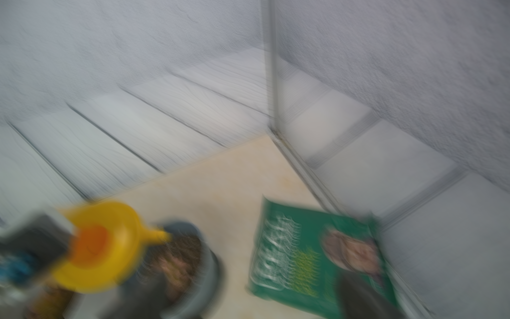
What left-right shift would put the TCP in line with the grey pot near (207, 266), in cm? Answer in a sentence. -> Measured sideways from the fingers, the position of the grey pot near (207, 266) is 7.1 cm left.
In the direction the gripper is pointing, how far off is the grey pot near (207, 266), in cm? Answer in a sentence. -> Measured along the approach axis, the fingertips are short of the grey pot near (207, 266) by 12.2 cm.
